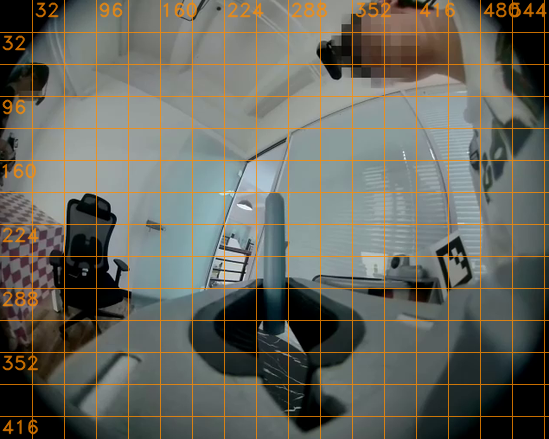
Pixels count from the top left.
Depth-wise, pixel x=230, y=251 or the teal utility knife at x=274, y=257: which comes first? The teal utility knife at x=274, y=257.
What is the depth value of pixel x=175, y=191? 1.34 meters.
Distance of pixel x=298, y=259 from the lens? 0.75 meters.
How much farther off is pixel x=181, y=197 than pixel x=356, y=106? 0.64 meters.
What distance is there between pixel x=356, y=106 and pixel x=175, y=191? 2.04 meters.
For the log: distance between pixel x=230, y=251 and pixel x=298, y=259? 1.73 meters.
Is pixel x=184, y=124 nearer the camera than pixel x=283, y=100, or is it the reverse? Pixel x=184, y=124.
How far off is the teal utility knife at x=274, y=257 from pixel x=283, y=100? 2.84 meters.
